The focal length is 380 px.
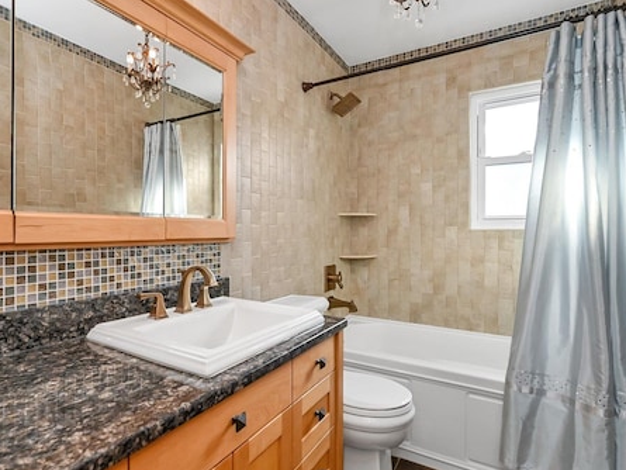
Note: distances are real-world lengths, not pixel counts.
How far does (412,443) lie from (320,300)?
0.93 m

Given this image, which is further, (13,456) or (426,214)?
(426,214)

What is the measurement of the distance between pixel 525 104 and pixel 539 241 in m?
1.25

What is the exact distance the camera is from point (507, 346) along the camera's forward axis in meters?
2.63

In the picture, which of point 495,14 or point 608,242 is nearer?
point 608,242

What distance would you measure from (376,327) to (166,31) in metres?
2.39

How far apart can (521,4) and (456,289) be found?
185 centimetres

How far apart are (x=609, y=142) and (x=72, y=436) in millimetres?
2278

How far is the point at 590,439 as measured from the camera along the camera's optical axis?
1.81m

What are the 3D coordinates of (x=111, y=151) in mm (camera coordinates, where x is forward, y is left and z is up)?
(1190, 674, 280)

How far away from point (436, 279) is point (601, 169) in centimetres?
124

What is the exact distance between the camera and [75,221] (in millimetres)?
1032

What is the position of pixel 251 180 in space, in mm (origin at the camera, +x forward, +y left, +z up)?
(1911, 326, 278)

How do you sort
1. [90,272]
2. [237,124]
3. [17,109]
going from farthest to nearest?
[237,124] → [90,272] → [17,109]

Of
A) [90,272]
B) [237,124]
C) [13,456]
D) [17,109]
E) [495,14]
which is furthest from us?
[495,14]

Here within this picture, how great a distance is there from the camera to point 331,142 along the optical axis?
2.86 meters

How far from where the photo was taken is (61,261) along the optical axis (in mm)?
1055

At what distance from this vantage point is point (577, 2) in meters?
2.50

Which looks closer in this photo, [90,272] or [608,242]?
[90,272]

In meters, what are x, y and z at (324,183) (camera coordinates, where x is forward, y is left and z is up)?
(2.76, -0.06, 0.37)

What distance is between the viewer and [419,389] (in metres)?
2.14

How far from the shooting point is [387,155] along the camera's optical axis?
3.06 meters

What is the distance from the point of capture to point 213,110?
1.61 m
